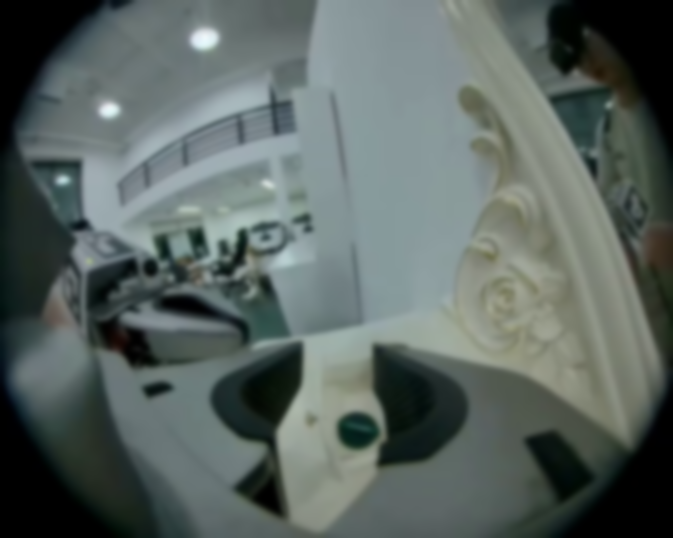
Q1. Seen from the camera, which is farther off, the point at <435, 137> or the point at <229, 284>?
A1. point at <229, 284>

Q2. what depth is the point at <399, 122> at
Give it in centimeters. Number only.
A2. 26.9

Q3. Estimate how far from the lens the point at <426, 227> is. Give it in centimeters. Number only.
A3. 29.5

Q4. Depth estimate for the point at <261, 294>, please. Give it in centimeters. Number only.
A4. 249.3

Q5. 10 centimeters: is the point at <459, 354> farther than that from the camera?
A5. Yes.

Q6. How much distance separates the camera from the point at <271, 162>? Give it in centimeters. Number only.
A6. 269.7

